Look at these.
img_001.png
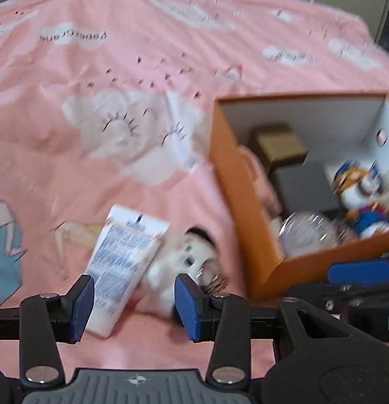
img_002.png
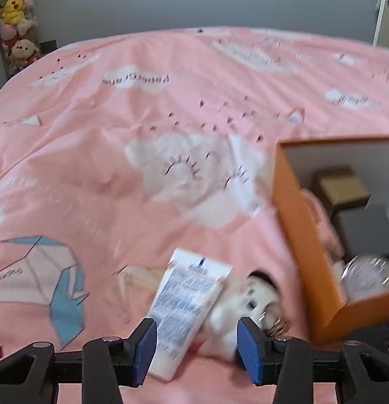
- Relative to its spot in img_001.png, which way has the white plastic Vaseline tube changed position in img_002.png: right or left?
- Right
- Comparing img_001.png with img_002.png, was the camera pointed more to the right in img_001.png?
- Yes
